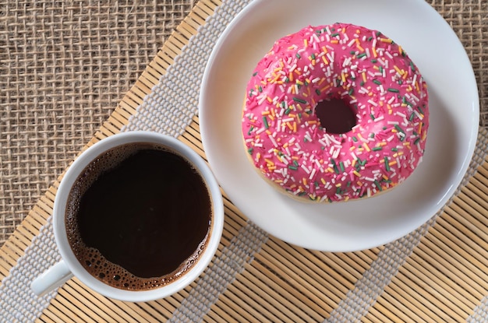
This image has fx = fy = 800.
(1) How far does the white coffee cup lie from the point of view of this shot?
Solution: It's about 0.385m away.
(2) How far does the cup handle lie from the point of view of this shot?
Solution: It's about 0.381m away.
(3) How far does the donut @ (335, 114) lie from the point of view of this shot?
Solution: It's about 0.419m away.
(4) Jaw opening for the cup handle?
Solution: It's about 0.009m across.
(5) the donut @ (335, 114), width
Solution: Something like 0.092m.
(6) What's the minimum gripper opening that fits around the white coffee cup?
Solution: 0.080m or so.
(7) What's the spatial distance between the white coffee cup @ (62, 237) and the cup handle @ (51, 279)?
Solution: I get 0.020m.
